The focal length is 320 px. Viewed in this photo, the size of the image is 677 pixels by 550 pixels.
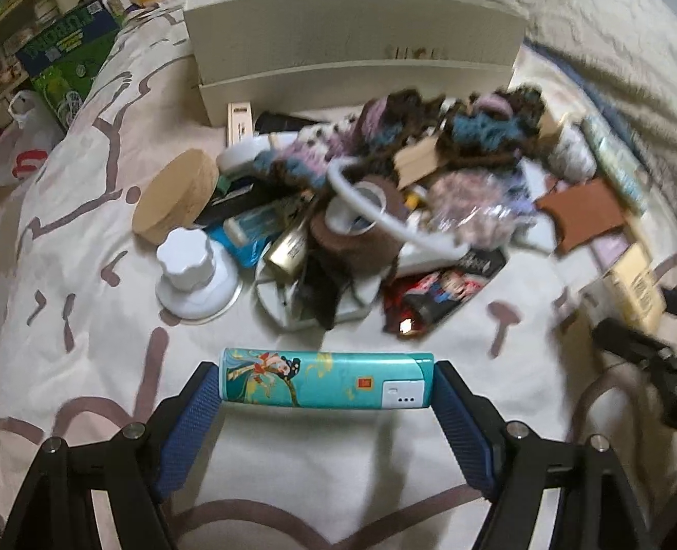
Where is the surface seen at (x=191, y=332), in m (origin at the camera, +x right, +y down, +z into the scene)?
(-0.080, 0.031, 0.157)

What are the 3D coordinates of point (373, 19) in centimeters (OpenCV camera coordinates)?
(2.9, -19.4, 18.1)

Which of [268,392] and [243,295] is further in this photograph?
[243,295]

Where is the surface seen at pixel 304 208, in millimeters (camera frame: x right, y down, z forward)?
(-18, -36, 166)

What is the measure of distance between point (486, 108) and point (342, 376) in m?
0.181

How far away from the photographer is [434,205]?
0.165 m

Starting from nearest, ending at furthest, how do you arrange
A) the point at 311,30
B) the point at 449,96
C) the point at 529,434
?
the point at 529,434, the point at 311,30, the point at 449,96

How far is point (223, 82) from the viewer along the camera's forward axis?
201 millimetres

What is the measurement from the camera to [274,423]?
0.140 metres

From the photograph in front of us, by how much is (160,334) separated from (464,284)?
169 mm

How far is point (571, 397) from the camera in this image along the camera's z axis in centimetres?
14.5

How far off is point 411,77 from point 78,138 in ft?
1.134

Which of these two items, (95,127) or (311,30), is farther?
(95,127)

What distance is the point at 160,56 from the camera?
1.020ft

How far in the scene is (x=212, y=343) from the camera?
0.512ft

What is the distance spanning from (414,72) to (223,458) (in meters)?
0.313

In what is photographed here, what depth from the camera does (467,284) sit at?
0.164 meters

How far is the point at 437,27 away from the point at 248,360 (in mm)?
277

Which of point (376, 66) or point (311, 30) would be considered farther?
point (376, 66)

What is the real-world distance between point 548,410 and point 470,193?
134 mm

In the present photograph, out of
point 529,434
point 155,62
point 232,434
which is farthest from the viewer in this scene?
point 155,62

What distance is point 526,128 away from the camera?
0.170 meters

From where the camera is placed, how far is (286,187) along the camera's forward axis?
0.598ft
